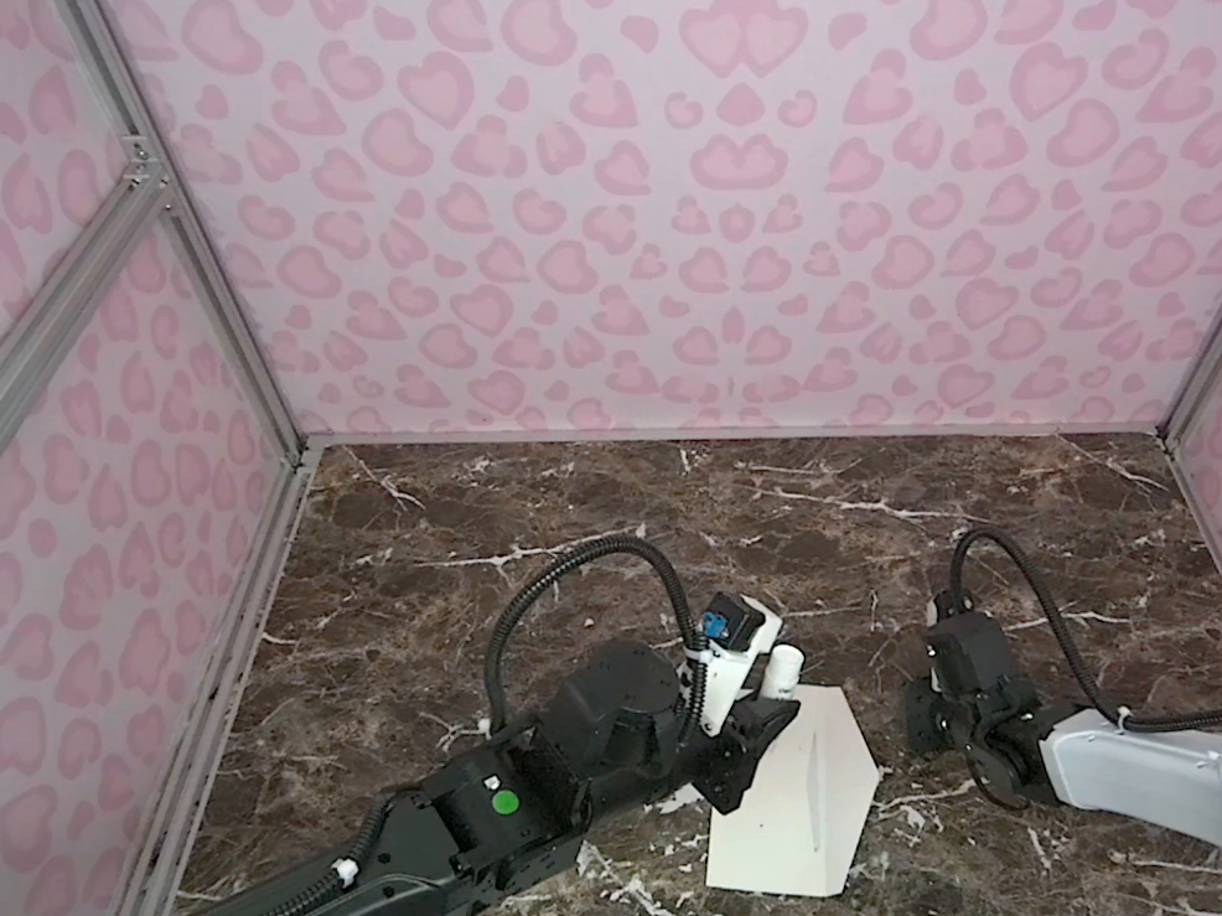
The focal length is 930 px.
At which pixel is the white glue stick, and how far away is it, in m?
(786, 667), 0.690 m
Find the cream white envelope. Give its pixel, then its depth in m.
(797, 823), 0.895 m
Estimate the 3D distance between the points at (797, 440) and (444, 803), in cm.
80.3
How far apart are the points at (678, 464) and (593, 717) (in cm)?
70.2
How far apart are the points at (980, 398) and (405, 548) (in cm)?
76.7
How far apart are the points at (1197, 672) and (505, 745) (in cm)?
78.8
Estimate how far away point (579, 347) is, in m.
1.165
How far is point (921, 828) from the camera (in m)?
0.895
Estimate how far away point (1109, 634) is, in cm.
103.4
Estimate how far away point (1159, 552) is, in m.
1.107
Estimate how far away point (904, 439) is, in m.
1.235
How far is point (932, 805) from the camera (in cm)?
91.1
